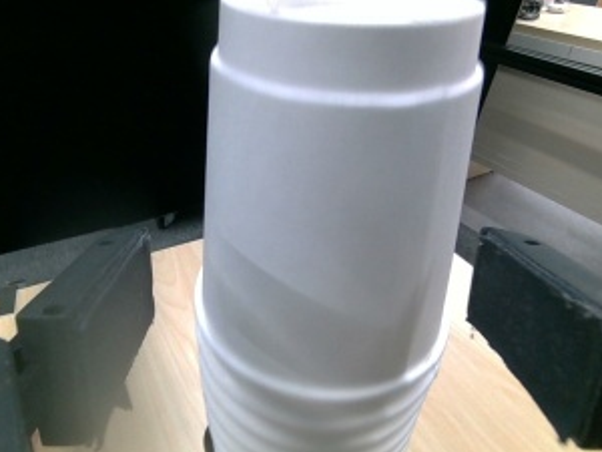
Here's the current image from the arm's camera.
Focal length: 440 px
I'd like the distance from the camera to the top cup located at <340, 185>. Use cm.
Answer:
9.4 cm.
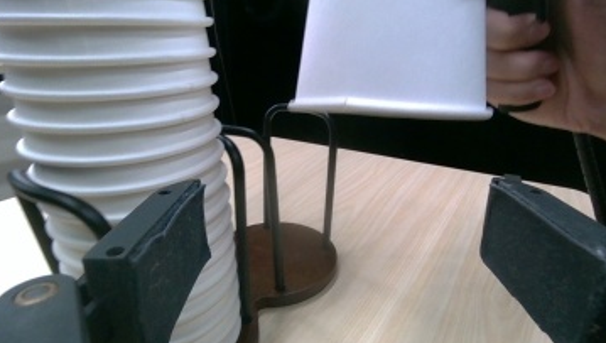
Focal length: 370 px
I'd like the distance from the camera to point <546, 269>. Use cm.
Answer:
7.6 cm.
